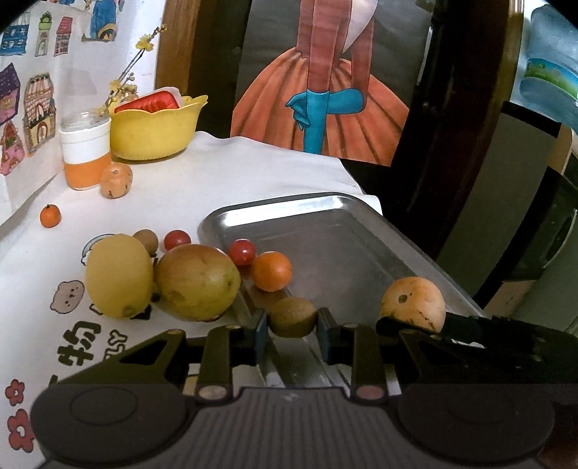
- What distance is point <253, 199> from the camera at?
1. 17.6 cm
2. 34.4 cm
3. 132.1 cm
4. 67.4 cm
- 2.
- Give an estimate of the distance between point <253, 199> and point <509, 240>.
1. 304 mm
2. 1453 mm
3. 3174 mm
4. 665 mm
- 4.
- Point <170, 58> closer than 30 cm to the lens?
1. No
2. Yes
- 1.
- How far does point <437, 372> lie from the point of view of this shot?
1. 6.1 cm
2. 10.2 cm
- 1.
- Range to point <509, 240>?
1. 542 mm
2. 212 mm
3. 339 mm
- 1.
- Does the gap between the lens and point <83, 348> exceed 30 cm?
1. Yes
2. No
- 2.
